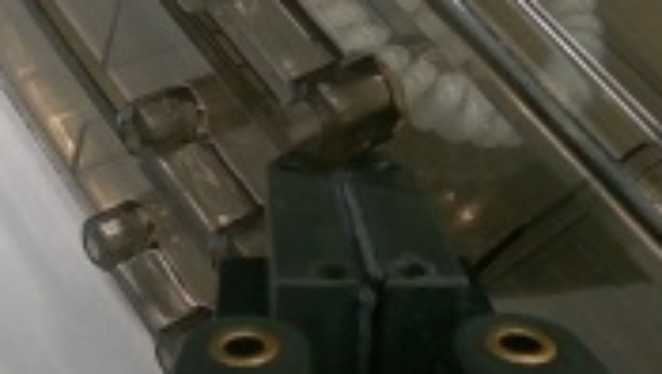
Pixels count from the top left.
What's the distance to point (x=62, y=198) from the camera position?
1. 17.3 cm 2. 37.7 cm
1
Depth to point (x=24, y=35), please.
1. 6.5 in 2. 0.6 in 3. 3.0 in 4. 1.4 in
1
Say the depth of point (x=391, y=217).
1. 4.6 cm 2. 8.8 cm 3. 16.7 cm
2
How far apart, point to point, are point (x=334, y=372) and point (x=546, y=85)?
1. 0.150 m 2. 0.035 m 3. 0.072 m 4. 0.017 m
2
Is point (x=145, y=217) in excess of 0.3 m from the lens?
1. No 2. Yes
1
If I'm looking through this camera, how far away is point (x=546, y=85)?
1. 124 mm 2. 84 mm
2
